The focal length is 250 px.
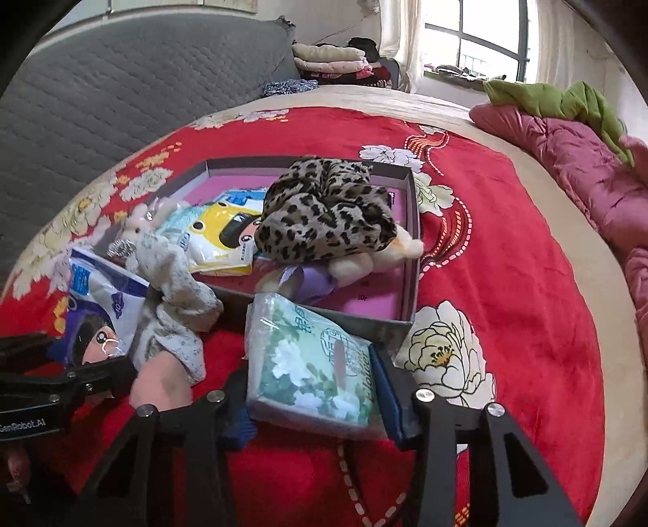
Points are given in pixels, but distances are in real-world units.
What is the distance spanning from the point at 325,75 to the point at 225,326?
1.89 m

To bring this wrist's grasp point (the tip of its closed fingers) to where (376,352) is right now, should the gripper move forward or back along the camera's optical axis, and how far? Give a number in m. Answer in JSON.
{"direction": "back", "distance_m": 0.020}

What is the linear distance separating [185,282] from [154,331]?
0.05 meters

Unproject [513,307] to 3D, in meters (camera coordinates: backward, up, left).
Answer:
(-0.163, -0.020, -0.161)

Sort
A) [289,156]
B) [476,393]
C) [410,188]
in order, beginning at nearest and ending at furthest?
1. [476,393]
2. [410,188]
3. [289,156]

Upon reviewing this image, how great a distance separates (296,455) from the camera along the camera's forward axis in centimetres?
10.8

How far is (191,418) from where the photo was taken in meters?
0.06

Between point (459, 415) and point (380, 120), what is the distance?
56.9 centimetres

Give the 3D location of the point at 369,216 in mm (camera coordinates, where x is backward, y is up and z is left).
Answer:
(-116, 33, -23)

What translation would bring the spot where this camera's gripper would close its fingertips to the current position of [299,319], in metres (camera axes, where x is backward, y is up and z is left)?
(0.025, 0.021, 0.010)

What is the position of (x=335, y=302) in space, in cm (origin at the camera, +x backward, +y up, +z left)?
(-16.2, -1.2, -0.9)

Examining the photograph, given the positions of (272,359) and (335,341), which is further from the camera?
(335,341)

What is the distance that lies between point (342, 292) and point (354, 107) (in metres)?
0.78

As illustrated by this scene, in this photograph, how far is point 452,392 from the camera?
10.6 centimetres

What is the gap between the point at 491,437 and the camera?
5.1 centimetres

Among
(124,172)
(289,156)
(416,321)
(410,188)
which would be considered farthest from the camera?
(124,172)

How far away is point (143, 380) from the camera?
4.12 inches

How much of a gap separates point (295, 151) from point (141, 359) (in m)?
0.37

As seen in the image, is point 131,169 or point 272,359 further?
point 131,169

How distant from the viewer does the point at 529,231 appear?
0.23m

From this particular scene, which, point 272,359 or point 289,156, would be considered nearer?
point 272,359

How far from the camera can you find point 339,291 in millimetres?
167

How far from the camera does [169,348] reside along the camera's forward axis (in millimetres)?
124

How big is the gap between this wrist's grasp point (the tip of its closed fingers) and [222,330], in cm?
7.2

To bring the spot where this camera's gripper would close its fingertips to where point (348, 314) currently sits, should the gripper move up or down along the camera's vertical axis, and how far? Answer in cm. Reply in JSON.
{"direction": "up", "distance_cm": 2.1}

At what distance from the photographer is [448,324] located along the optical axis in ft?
0.45

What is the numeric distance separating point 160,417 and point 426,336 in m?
0.14
